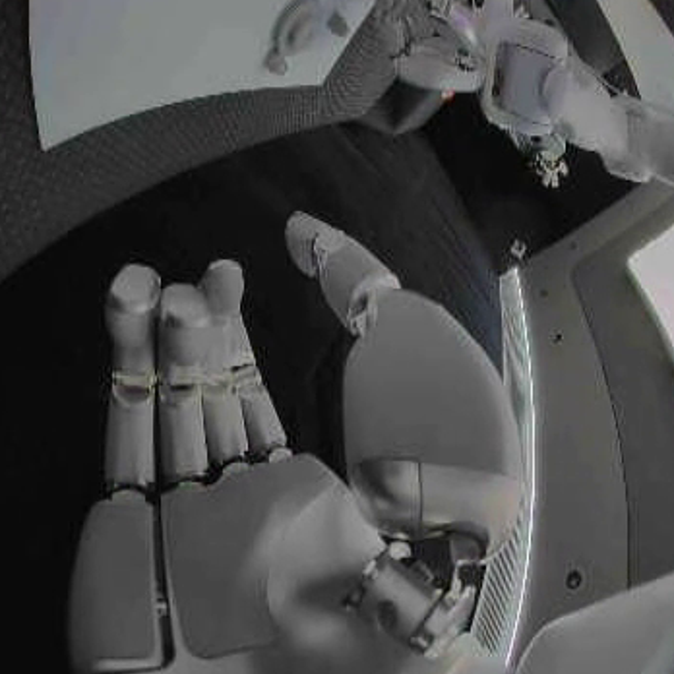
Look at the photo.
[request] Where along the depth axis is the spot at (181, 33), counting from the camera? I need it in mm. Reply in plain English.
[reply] Depth: 112 millimetres.
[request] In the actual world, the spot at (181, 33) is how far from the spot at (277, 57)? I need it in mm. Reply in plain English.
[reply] ~121 millimetres
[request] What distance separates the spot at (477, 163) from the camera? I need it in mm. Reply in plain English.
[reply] Looks like 2439 millimetres.
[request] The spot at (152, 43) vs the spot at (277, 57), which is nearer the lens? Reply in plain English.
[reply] The spot at (152, 43).
